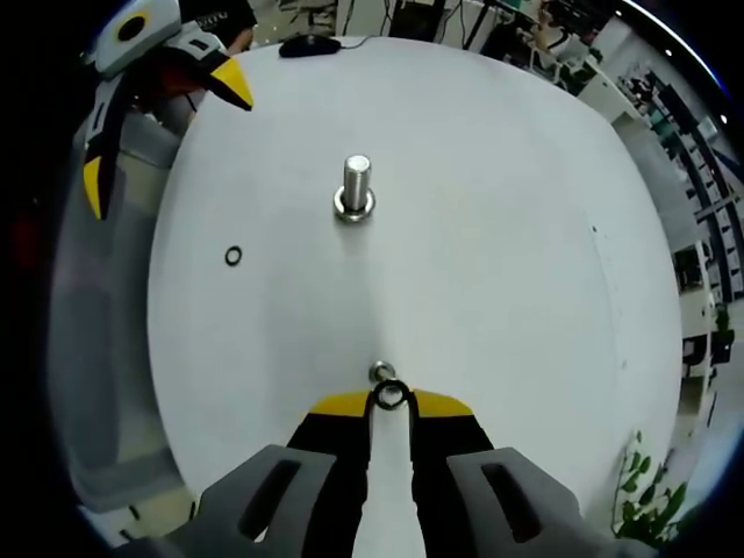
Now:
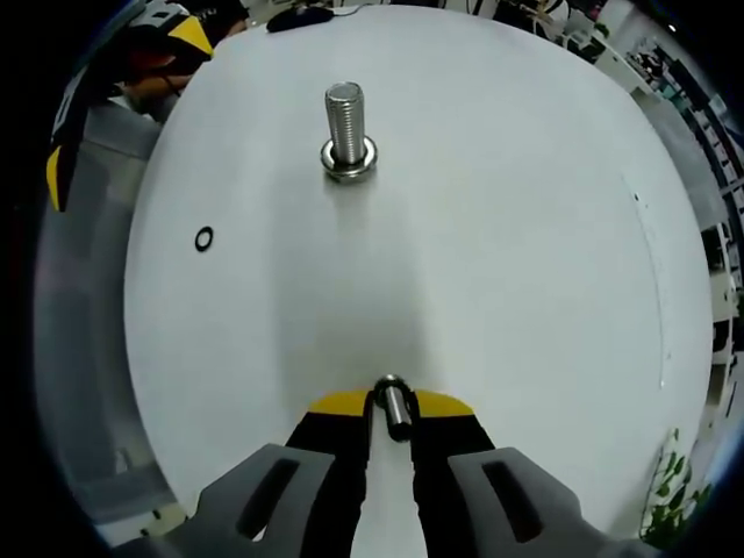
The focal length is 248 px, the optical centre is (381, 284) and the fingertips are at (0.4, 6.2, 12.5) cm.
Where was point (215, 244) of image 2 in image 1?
[242, 262]
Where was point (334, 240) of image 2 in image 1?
[342, 269]
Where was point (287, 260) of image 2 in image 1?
[305, 280]
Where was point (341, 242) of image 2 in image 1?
[347, 271]
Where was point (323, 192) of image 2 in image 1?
[333, 227]
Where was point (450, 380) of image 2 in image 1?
[432, 378]
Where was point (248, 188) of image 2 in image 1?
[270, 216]
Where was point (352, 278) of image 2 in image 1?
[356, 298]
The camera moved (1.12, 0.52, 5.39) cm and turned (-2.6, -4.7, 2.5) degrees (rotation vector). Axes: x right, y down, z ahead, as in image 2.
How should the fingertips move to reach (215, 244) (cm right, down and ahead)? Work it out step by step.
In image 1: (242, 262)
Lens distortion: too large to triangulate
Depth ≈ 14.1 cm
Right of the camera ≈ -11.4 cm
Down from the camera ≈ -2.7 cm
From the fingertips = (right, down, depth) - fingertips = (-11.4, -2.7, 14.1) - (0.4, 6.2, 12.5) = (-11.8, -8.9, 1.6) cm
Is that point where the fingertips would close? no
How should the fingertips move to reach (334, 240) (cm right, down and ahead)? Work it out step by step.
In image 1: (342, 269)
Lens distortion: small
Without the rotation = (342, 269) rotated by (2.6, 4.7, -2.5) degrees = (362, 259)
Parallax in x = 362 - 334 = 28 px
Pixels from centre = 362 - 381 = -19 px
Depth = (focal length · move right - pixels from centre · move ahead) / parallax = (248 · 1.12 - (-19) · 5.39) / 28 = (277.76 - (-102.41)) / 28 = 380.17 / 28 = 13.6 cm
Right of the camera = (x - centre x) · depth / focal length = (334 - 381) · 13.6 / 248 = -2.6 cm
Down from the camera = (y - centre y) · depth / focal length = (240 - 284) · 13.6 / 248 = -2.4 cm
From the fingertips = (right, down, depth) - fingertips = (-2.6, -2.4, 13.6) - (0.4, 6.2, 12.5) = (-3.0, -8.6, 1.1) cm
Is that point where the fingertips would close? no
